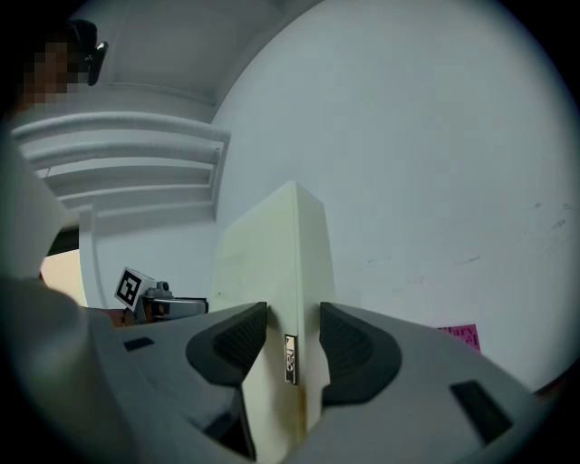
Q: Next: the spot at pixel (352,319) or the spot at pixel (333,254), which is closer to the camera? Answer in a sentence.
A: Of the spot at pixel (352,319) and the spot at pixel (333,254), the camera is closer to the spot at pixel (352,319).
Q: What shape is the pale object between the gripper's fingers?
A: It is a flat-sided, rectangular box-like shape with straight edges.
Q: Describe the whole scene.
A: A gripper with grey and black fingers is at a pale, box-like object in a room with plain, light walls. To the left there is another device with a black-and-white square marker on it, and something bright pink shows at the lower right. The corners of the image are dark, and a patch at the upper left is pixelated.
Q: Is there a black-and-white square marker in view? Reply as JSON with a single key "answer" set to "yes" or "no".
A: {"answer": "yes"}
Q: Please report the distance between the lens and the spot seen at (272,263). Answer in meters. Tell me briefly.
A: The depth of the spot seen at (272,263) is 0.116 meters.
